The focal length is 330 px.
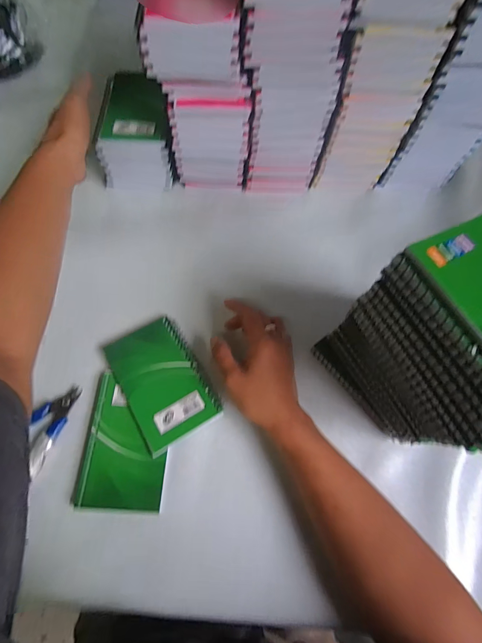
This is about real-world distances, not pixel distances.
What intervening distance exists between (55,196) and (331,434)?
36.2cm

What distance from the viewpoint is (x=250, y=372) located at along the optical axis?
0.32m

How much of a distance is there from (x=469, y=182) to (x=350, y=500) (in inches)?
18.33

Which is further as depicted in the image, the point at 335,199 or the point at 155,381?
the point at 335,199

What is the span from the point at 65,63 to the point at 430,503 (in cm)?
86.7

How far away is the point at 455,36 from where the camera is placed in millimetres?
303

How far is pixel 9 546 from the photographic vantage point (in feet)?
0.56

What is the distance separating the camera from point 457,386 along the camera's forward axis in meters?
0.21

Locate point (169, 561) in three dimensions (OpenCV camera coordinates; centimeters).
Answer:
(-6.4, 21.6, 30.0)

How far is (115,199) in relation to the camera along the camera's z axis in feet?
1.52

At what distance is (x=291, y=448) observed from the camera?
30.1 cm

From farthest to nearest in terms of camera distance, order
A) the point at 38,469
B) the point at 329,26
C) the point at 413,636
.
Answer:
the point at 38,469 > the point at 329,26 > the point at 413,636

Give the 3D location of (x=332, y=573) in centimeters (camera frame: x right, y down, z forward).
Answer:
(7.6, 21.1, 27.9)

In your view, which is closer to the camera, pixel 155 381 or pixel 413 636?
pixel 413 636

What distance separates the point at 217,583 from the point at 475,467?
0.27 meters

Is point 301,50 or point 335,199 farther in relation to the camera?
point 335,199

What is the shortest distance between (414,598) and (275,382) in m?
0.19

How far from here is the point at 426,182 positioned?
47.5 centimetres

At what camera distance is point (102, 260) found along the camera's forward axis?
42.1 cm

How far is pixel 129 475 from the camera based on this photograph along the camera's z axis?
12.67 inches

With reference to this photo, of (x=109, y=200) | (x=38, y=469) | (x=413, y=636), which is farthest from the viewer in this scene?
(x=109, y=200)

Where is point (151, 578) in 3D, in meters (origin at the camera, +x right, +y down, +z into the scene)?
(-0.078, 0.225, 0.292)

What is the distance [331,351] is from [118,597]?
299mm
